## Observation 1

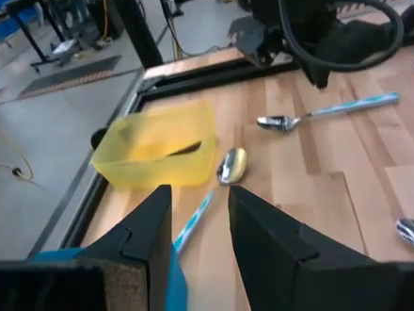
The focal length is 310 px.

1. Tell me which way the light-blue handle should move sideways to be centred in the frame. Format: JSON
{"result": "left"}
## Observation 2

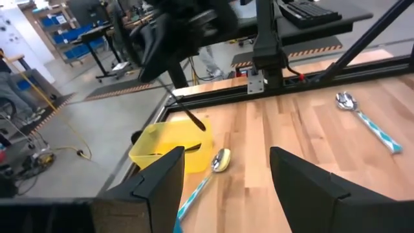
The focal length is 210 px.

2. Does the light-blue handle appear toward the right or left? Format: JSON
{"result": "right"}
